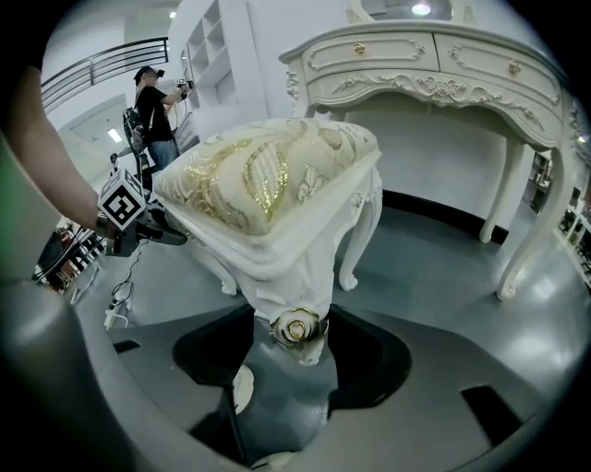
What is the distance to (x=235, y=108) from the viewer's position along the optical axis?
0.710 metres

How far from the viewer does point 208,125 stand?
0.657m

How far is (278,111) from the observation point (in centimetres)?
75.4

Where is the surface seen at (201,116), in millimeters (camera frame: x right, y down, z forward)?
(-556, -713, 606)

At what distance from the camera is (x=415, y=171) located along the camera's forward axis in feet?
1.884

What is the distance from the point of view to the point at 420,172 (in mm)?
557

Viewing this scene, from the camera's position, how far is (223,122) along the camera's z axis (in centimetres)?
70.7

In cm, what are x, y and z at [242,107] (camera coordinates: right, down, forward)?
(-35.2, -86.7, 73.1)

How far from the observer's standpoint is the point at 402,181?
25.58 inches

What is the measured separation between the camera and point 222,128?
2.358ft

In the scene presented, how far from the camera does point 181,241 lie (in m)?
0.265
